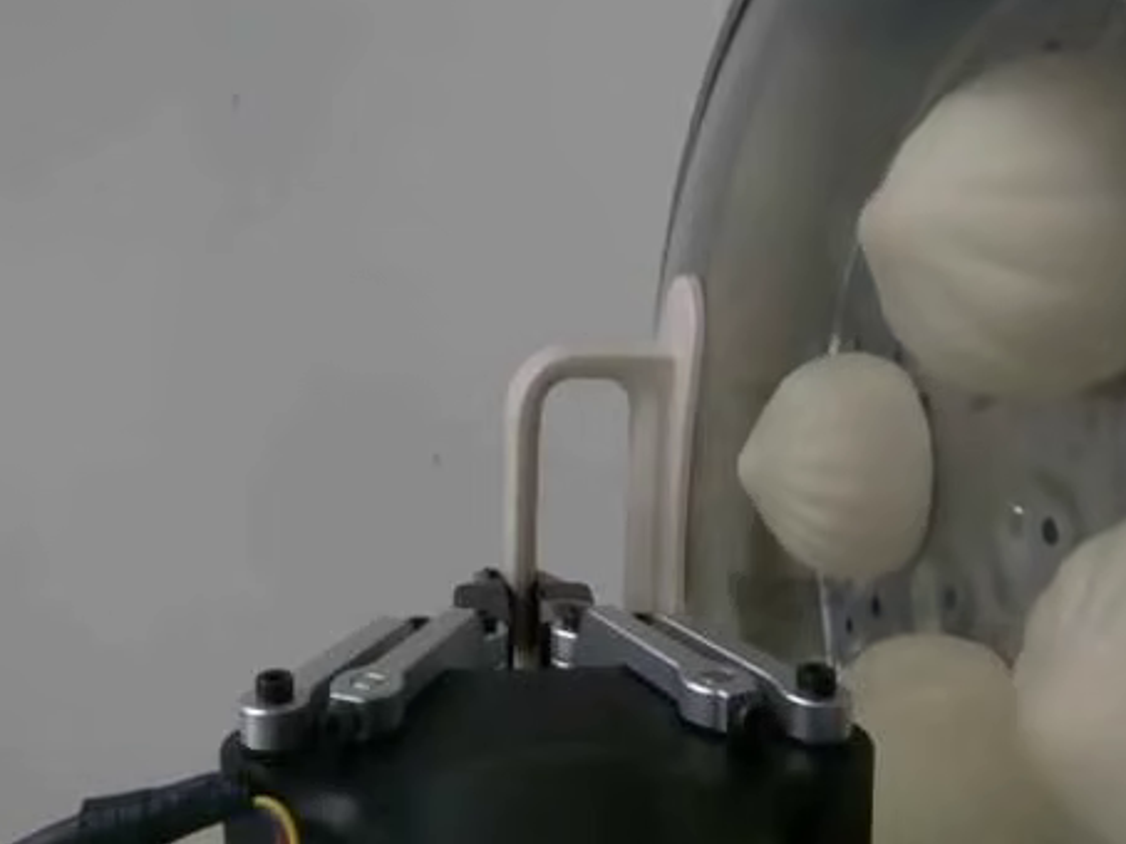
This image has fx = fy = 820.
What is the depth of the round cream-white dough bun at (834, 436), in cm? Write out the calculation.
Actual size ~ 7.3 cm
Edge pixels: (834, 356), (834, 577)
Size in the image = 577 - 356 = 221 px
Distance from the camera = focal length * actual size / size in the image = 820 * 7.3 / 221 = 27.1 cm
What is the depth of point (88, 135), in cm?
50.4
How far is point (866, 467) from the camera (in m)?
0.253
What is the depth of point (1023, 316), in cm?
17.3
